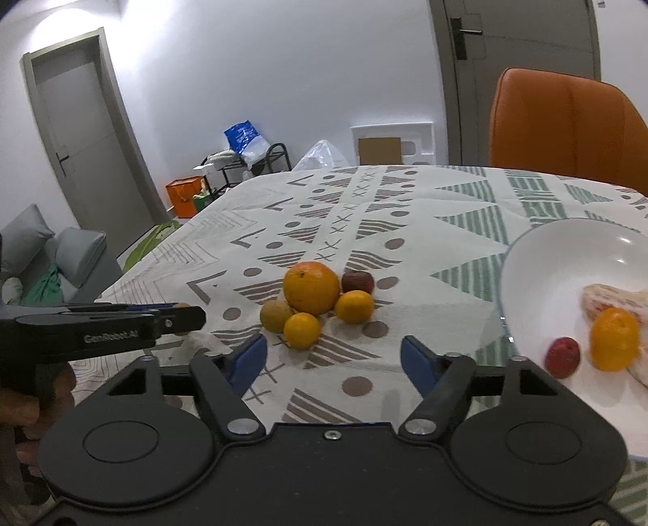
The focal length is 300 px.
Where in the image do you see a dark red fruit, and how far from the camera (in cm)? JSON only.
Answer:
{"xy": [357, 282], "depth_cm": 22.6}

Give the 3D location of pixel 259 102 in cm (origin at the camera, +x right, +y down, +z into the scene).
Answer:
(-47.2, -106.1, 169.7)

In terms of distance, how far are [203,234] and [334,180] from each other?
0.207 m

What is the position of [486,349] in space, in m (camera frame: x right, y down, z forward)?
(0.098, 0.052, 0.171)

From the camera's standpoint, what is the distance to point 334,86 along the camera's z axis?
148.6cm

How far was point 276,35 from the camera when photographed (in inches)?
53.58

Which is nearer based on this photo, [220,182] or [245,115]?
[245,115]

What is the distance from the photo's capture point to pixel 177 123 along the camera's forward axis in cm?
199.7

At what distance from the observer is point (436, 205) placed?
1.032ft

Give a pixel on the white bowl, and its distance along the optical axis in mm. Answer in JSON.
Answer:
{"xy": [539, 259], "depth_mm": 189}

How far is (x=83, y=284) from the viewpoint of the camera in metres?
1.129

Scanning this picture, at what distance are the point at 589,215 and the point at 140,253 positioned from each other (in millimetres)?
2667

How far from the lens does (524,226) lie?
25.6 centimetres

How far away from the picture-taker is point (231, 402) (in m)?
0.065

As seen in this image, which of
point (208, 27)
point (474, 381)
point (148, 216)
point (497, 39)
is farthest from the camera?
point (148, 216)

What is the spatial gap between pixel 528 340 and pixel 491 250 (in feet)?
0.375

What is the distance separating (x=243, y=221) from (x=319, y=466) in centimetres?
38.1

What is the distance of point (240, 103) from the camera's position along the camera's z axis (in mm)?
1741

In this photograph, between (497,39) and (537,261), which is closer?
(537,261)
